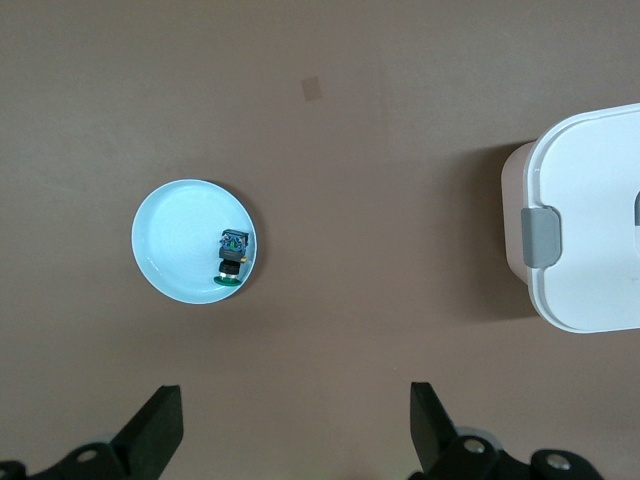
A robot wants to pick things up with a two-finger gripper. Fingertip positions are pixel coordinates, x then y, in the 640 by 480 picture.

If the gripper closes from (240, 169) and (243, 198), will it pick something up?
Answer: No

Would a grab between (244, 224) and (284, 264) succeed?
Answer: No

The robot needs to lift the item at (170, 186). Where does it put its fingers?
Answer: [[215, 241], [265, 243]]

